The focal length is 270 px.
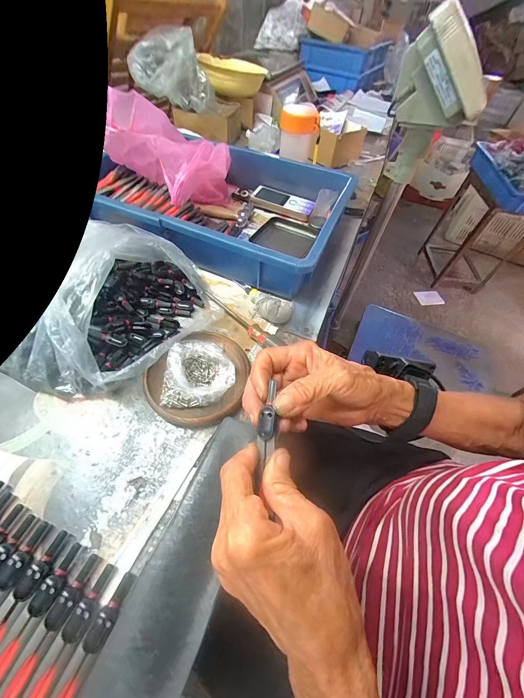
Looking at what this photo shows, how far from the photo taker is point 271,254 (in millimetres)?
341

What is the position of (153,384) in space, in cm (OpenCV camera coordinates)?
(-12.0, 3.9, 30.3)

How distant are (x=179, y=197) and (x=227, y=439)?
356 mm

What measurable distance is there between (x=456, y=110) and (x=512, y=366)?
1.14 metres

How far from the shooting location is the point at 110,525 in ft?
0.77

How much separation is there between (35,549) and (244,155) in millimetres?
634

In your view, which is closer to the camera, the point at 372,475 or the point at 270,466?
the point at 270,466

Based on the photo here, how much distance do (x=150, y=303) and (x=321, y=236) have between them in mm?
244

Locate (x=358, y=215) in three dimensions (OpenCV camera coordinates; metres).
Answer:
(0.196, -0.273, 0.557)

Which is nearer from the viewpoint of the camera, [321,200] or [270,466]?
[270,466]

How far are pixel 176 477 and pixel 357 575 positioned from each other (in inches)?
7.77

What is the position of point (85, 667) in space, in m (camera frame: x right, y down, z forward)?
(-0.115, 0.208, 0.180)

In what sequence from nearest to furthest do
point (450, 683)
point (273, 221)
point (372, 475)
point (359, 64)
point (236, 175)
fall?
point (450, 683)
point (372, 475)
point (273, 221)
point (236, 175)
point (359, 64)

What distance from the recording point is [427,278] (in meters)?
1.49

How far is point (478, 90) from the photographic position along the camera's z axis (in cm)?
45.5

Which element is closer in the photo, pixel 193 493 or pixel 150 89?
pixel 193 493

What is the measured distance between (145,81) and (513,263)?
1.96 metres

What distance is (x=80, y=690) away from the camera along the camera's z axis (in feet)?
0.57

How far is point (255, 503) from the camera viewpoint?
0.474 feet

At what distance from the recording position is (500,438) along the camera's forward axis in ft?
0.88

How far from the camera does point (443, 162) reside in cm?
184.7

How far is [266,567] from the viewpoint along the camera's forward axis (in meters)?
0.13

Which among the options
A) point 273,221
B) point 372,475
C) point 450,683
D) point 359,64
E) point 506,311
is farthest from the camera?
point 506,311
